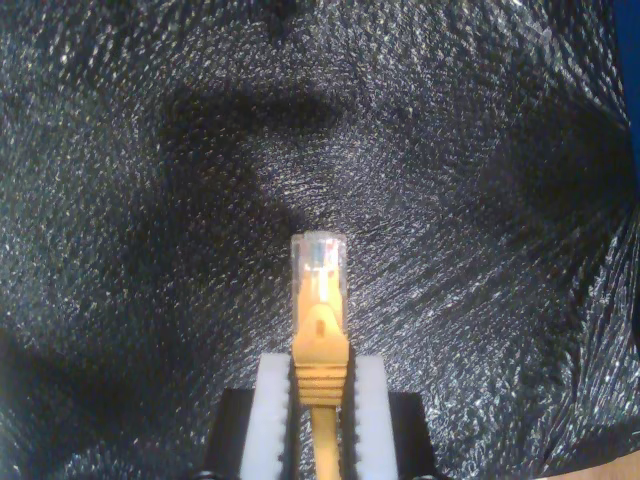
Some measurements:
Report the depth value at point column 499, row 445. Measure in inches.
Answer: Maybe 18.6 in.
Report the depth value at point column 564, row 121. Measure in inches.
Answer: Maybe 18.8 in.
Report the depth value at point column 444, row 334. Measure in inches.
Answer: Maybe 18.5 in.
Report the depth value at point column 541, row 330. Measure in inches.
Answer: Maybe 18.7 in.
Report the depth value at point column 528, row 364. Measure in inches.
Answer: Maybe 18.7 in.
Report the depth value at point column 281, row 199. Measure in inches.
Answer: Maybe 18.1 in.
